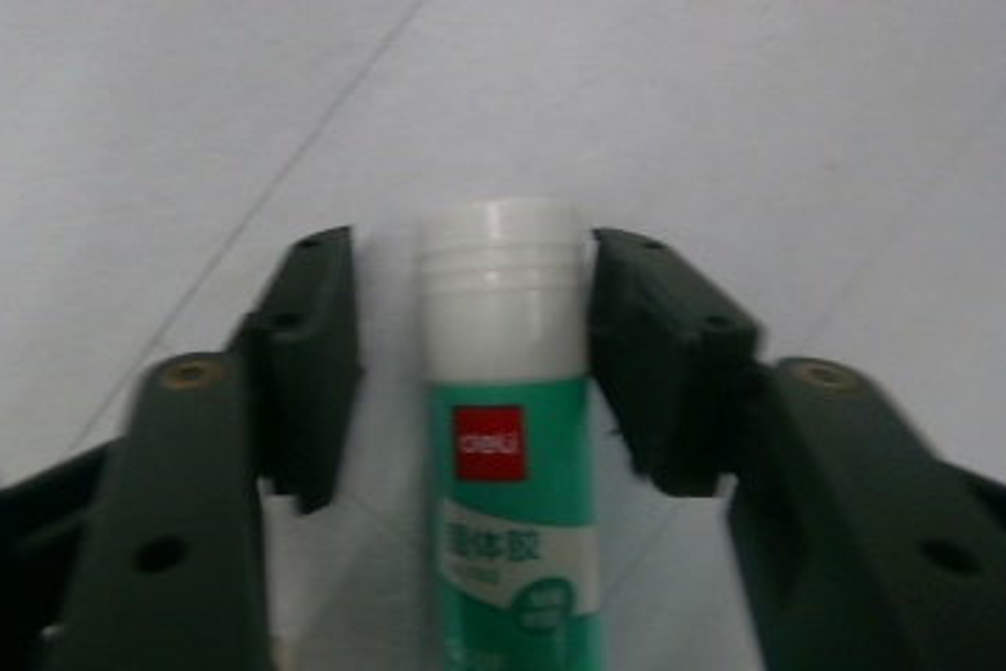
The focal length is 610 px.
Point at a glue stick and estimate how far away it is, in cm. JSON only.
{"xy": [512, 462], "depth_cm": 8.4}
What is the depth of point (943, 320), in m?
0.110
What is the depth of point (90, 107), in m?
0.109
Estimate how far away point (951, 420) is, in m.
0.111
